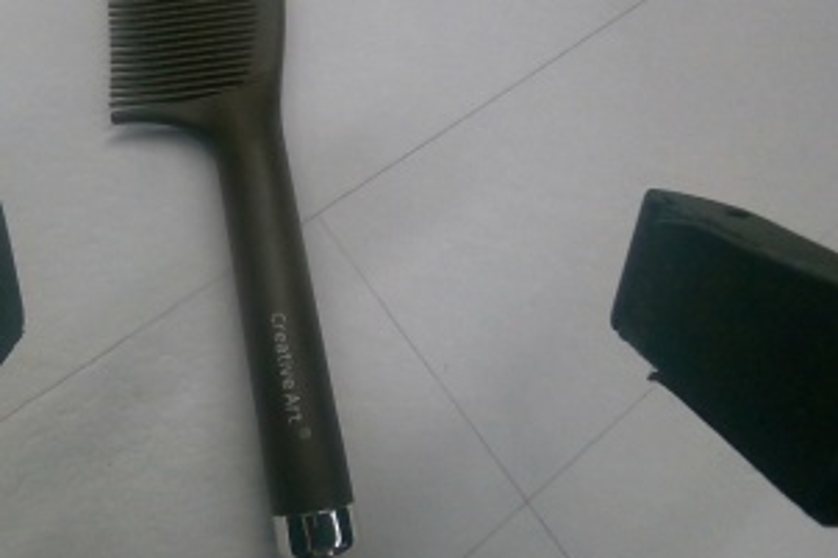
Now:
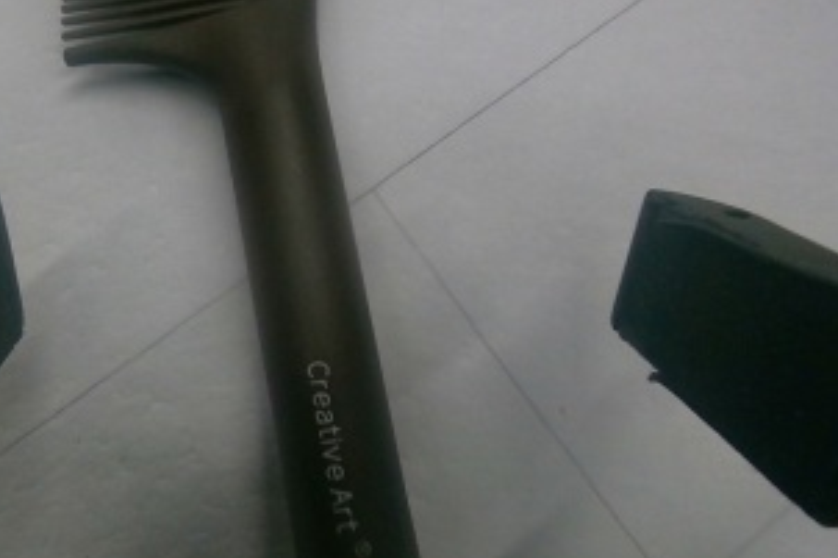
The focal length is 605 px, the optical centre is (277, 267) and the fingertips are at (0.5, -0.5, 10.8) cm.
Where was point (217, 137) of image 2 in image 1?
[213, 175]
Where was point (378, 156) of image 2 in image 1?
[324, 191]
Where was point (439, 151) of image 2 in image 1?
[378, 181]
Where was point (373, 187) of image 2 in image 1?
[319, 212]
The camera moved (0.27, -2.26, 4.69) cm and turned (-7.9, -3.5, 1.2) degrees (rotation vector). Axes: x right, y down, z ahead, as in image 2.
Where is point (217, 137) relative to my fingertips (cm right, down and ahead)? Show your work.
In image 1: (213, 175)
Lens distortion: small
Corrected for the turn = (213, 175) rotated by (7.9, 3.5, -1.2) degrees = (246, 89)
Disparity in y = 89 - 137 = -48 px
Pixels from centre = 89 - 267 = -178 px
Depth = (focal length * move down - pixels from centre * move ahead) / disparity = (605 * (-2.26) - (-178) * 4.69) / (-48) = (-1367.3 - (-834.82)) / (-48) = -532.48 / (-48) = 11.1 cm
Right of the camera = (x - centre x) * depth / focal length = (217 - 277) * 11.1 / 605 = -1.1 cm
Down from the camera = (y - centre y) * depth / focal length = (137 - 267) * 11.1 / 605 = -2.4 cm
Offset = (right, down, depth) - fingertips = (-1.1, -2.4, 11.1) - (0.5, -0.5, 10.8) = (-1.6, -1.9, 0.3) cm
Would the fingertips close on that exact spot? maybe
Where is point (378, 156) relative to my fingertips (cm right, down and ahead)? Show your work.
In image 1: (324, 191)
Lens distortion: small
Corrected for the turn = (324, 191) rotated by (7.9, 3.5, -1.2) degrees = (361, 102)
Disparity in y = 102 - 156 = -54 px
Pixels from centre = 102 - 267 = -165 px
Depth = (focal length * move down - pixels from centre * move ahead) / disparity = (605 * (-2.26) - (-165) * 4.69) / (-54) = (-1367.3 - (-773.85)) / (-54) = -593.45 / (-54) = 11.0 cm
Right of the camera = (x - centre x) * depth / focal length = (378 - 277) * 11.0 / 605 = 1.8 cm
Down from the camera = (y - centre y) * depth / focal length = (156 - 267) * 11.0 / 605 = -2.0 cm
Offset = (right, down, depth) - fingertips = (1.8, -2.0, 11.0) - (0.5, -0.5, 10.8) = (1.3, -1.5, 0.2) cm
Would the fingertips close on that exact spot? maybe
